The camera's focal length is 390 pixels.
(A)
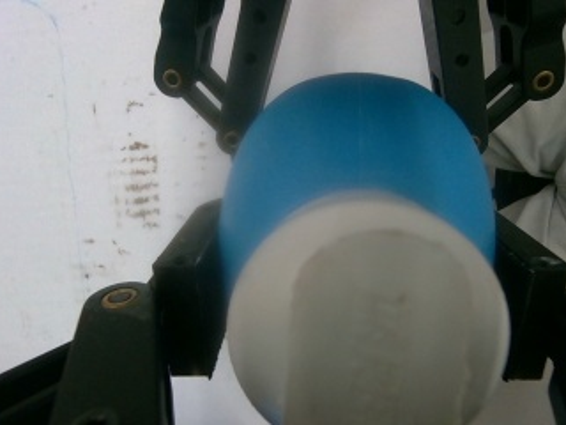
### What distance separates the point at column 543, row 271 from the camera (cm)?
6.9 cm

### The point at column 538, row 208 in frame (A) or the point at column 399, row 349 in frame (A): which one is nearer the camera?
the point at column 399, row 349 in frame (A)

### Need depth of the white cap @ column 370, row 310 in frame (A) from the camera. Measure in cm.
6.0 cm

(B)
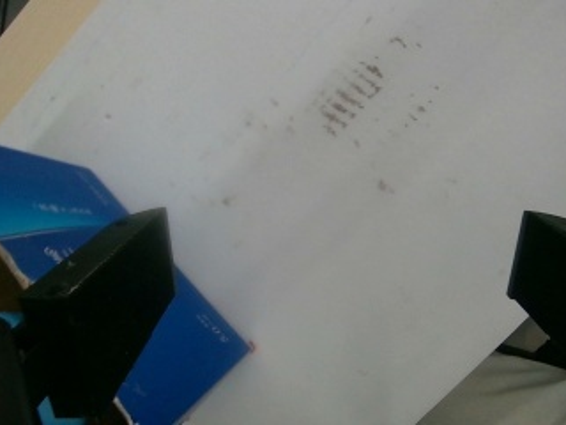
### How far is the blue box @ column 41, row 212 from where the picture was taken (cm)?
27.1 cm

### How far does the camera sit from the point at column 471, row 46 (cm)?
32.3 cm

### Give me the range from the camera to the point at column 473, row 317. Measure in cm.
31.4 cm

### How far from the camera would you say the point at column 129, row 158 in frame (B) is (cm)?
38.8 cm

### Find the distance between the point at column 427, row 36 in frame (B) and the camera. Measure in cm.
33.1 cm

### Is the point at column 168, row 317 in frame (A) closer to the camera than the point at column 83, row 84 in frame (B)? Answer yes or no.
yes

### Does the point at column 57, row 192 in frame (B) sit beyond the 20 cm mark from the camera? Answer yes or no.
yes

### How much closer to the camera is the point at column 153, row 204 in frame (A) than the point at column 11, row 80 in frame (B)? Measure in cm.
9.8 cm

